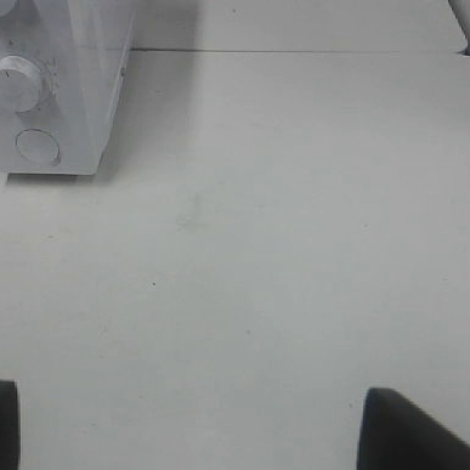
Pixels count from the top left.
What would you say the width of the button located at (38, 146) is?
3.6 centimeters
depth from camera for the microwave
44.5 centimeters
